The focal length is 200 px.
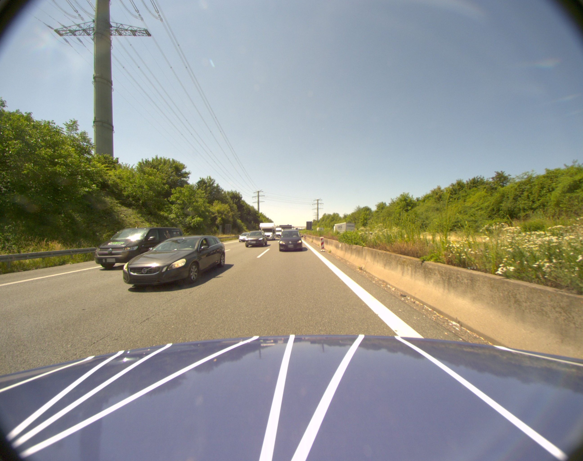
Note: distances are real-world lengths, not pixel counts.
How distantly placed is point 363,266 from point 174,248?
274 inches

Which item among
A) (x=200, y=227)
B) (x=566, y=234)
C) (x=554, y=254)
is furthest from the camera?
(x=200, y=227)

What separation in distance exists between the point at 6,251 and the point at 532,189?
4574 centimetres

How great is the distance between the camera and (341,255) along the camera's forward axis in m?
11.1

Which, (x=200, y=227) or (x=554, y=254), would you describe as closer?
(x=554, y=254)

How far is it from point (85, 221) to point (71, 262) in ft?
27.4

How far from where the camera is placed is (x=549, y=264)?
8.66 ft

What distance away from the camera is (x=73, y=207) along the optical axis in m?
15.9

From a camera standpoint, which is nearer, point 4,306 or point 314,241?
point 4,306

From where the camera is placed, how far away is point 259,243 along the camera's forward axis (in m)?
20.1

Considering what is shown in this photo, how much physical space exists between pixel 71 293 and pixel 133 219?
21.7 m

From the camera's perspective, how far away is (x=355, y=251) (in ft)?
28.9

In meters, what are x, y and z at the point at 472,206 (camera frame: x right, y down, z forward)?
(26.37, -3.87, 30.06)

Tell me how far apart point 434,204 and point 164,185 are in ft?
156

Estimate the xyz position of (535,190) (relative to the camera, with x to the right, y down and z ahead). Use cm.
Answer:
(2775, -487, 2341)

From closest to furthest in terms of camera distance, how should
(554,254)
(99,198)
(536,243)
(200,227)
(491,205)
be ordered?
(554,254) < (536,243) < (99,198) < (491,205) < (200,227)

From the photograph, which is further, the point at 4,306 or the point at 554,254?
the point at 4,306

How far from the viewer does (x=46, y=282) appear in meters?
7.54

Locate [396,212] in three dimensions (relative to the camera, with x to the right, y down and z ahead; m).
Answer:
(25.48, -4.98, 50.41)

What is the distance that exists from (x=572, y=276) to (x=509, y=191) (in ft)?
111

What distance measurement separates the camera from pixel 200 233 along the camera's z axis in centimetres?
3441

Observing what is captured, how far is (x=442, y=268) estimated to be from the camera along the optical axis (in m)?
3.91

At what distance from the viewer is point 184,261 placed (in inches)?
239
